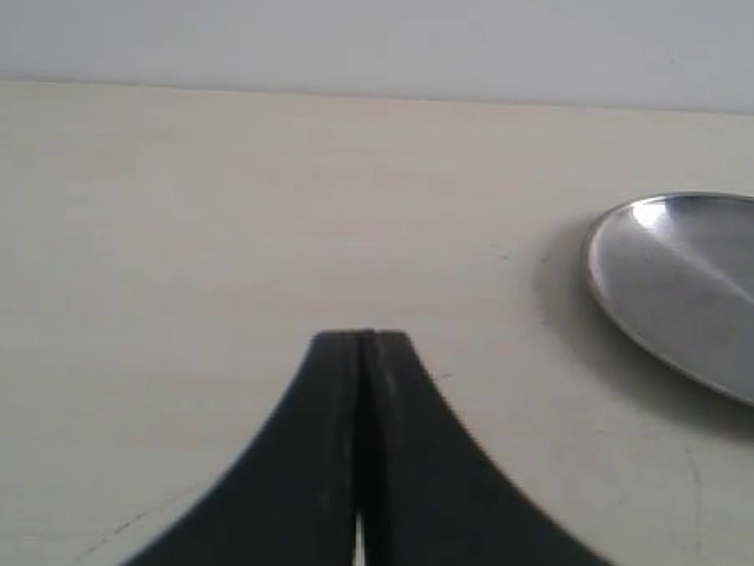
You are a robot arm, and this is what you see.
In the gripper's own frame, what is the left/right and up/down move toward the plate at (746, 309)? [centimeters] right: 21.3 centimeters, down: 16.1 centimeters
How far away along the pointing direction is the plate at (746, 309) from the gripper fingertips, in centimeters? 30.3 centimeters
